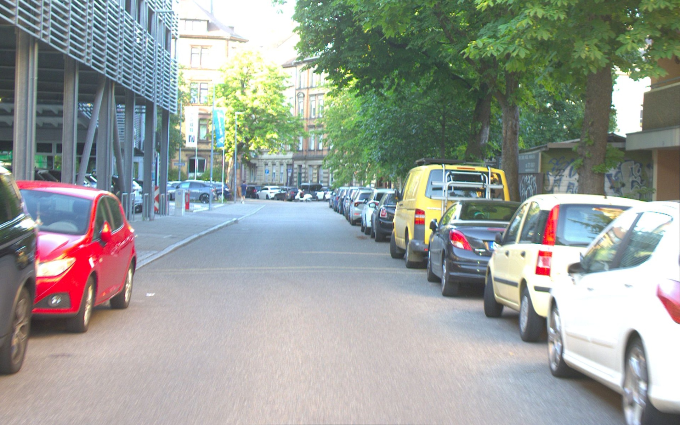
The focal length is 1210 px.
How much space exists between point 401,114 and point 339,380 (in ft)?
128

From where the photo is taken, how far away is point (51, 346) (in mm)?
11033

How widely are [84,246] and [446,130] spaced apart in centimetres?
3770

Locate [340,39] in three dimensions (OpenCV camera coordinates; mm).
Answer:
(102, -5254, 37975)

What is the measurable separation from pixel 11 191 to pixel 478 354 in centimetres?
451

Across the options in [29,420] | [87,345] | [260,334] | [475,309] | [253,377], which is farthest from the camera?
[475,309]

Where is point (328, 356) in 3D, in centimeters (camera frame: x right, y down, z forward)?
(-8, 129, 1062)

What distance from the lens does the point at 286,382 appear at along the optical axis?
30.2 feet

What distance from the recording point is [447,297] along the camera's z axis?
16.9 meters

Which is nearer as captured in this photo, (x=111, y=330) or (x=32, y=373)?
(x=32, y=373)

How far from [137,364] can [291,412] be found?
228cm

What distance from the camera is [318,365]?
1012 centimetres

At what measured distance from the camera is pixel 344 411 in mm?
8014

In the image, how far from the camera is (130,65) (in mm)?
36360

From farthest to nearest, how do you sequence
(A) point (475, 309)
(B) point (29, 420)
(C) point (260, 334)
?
(A) point (475, 309)
(C) point (260, 334)
(B) point (29, 420)

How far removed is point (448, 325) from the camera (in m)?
13.6

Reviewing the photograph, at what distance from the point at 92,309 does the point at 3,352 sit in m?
2.76

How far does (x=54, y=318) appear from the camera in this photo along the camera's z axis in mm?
11567

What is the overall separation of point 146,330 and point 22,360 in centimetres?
309

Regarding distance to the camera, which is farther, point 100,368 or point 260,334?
point 260,334

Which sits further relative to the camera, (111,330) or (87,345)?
(111,330)

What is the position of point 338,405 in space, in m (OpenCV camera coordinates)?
(0.01, 1.35, 8.34)

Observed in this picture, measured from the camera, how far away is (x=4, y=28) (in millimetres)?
31178
